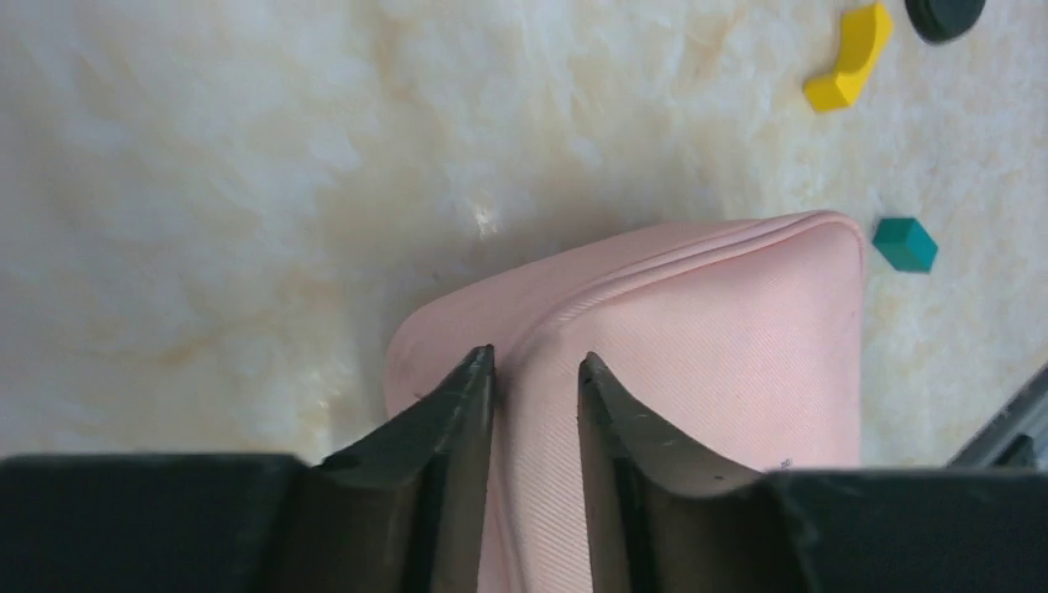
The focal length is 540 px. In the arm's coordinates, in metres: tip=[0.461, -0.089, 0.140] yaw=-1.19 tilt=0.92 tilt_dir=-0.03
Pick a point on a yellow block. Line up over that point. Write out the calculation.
Yellow block: at (868, 25)
Going straight down, the gripper lands at: (522, 362)
Error right in the picture ≈ 0.314 m
Error up in the picture ≈ 0.198 m
Picture right, in the arm's axes = (cos(yaw), sin(yaw)) = (cos(-1.19), sin(-1.19)) = (0.372, -0.928)
Picture up, in the arm's axes = (-sin(yaw), cos(yaw)) = (0.928, 0.372)
Move = error right × picture right + error up × picture up = 0.314 × (0.372, -0.928) + 0.198 × (0.928, 0.372) = (0.301, -0.218) m
Target = tip + move = (0.461, -0.089) + (0.301, -0.218) = (0.762, -0.307) m
Length of the move = √(0.301² + (-0.218)²) = 0.372 m
Lined up to begin with (within 0.02 m)? 0.372 ≥ 0.02, so no
